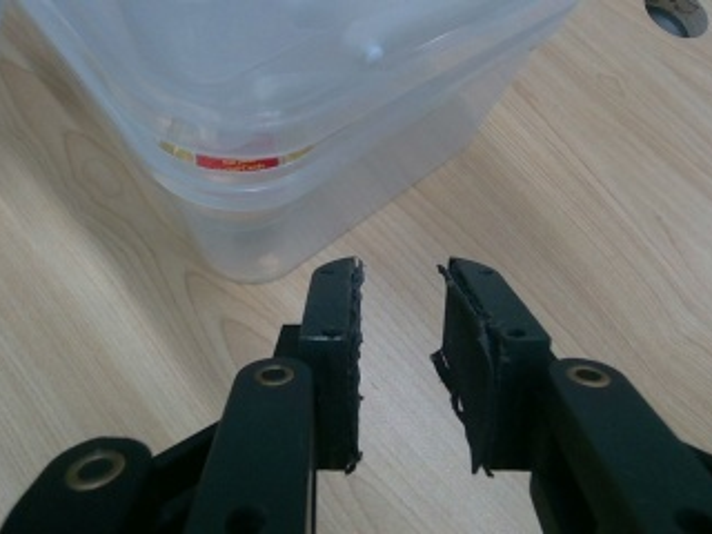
The camera sees the red label at x=236, y=163 at a depth of 14.1 cm.
Pixel x=628, y=348 appears at a camera distance of 24.7 cm.
From where the picture was taken, pixel x=150, y=196 is about 23.7 cm away.
distance from the red label at x=236, y=163 to pixel x=635, y=194 is roughly 24.4 cm
The vector from pixel x=38, y=67 to pixel x=243, y=134 has a length of 18.7 cm.
Going straight from pixel x=150, y=196 to pixel x=381, y=212 covers 11.5 cm.
